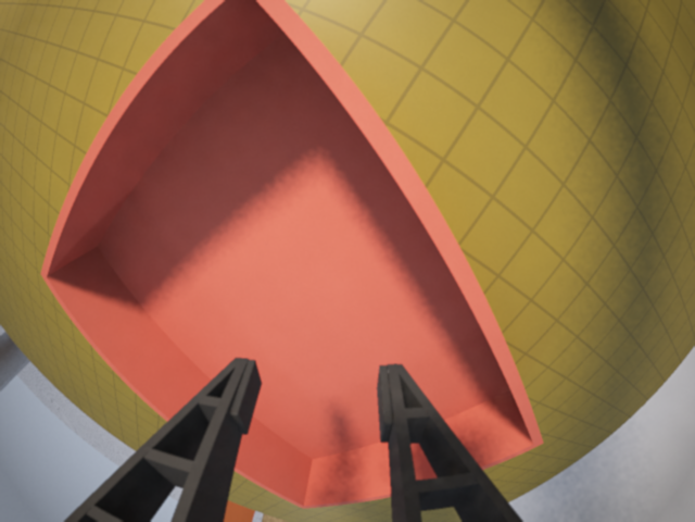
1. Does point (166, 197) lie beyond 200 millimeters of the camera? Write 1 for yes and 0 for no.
0
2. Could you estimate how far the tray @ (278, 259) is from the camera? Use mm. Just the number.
138
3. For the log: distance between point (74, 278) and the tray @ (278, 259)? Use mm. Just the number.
131
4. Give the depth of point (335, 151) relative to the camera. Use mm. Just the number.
116
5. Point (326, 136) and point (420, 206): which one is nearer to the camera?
point (420, 206)
